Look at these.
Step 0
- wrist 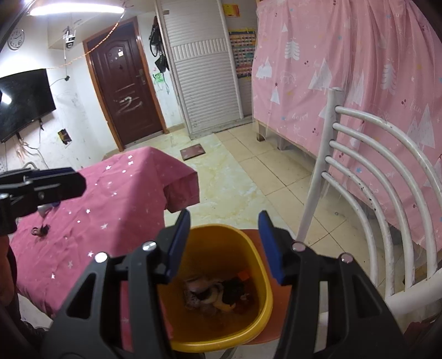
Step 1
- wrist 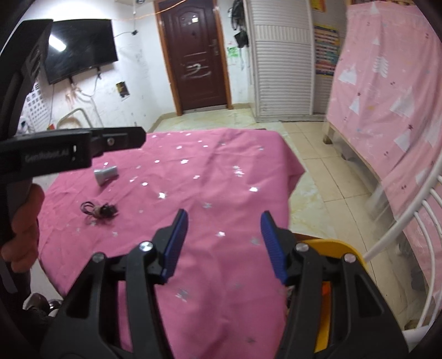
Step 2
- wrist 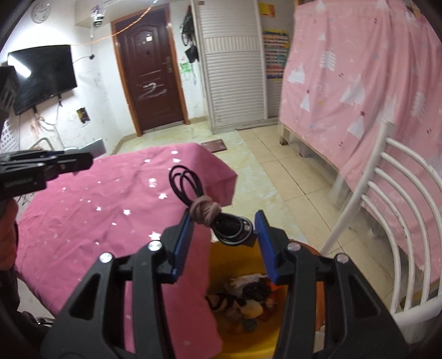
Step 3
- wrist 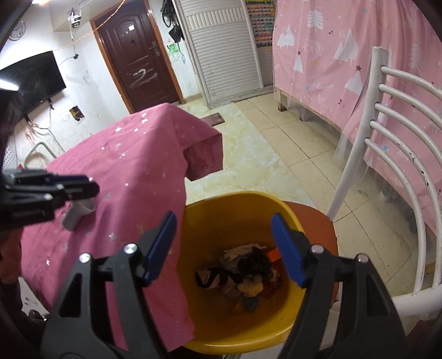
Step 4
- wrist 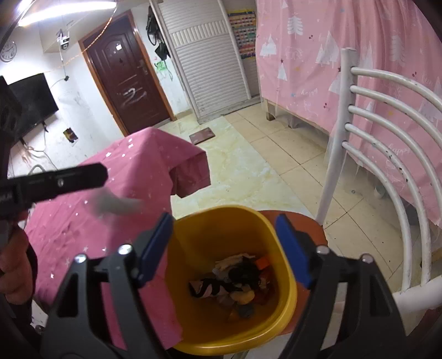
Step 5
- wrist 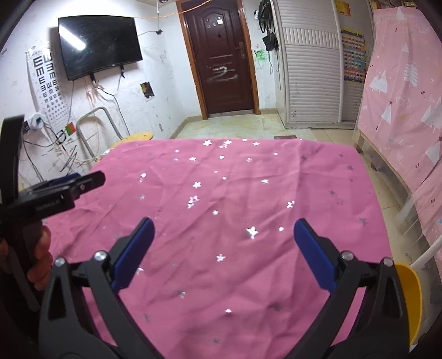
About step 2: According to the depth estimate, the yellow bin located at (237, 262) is 0.338 metres from the camera.
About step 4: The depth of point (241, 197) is 1.109 metres.
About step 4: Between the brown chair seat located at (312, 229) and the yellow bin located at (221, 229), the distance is 0.252 metres.
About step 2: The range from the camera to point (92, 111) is 1.558 metres.
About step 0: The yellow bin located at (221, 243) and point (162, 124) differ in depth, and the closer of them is the yellow bin located at (221, 243).
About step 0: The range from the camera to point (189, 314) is 0.305 metres.
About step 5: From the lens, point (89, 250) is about 0.159 metres away.
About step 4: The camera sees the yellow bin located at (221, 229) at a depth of 0.306 metres.
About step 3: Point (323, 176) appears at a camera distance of 0.976 metres.
